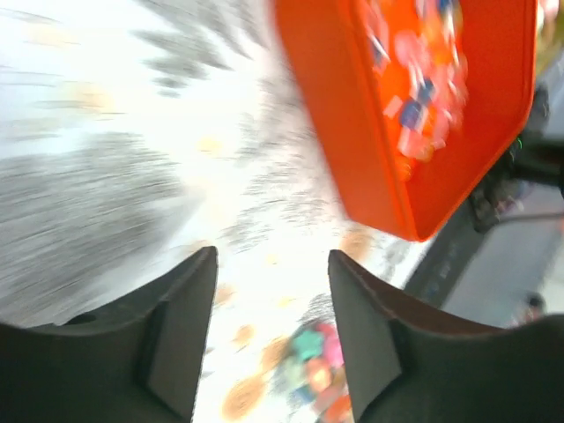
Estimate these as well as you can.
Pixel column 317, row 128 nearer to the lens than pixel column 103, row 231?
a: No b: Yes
a

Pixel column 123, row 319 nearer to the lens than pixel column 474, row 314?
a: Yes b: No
a

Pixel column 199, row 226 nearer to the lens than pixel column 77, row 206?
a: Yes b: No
b

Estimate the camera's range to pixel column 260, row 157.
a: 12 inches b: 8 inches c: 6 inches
b

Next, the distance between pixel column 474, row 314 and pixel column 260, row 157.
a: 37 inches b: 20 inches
b

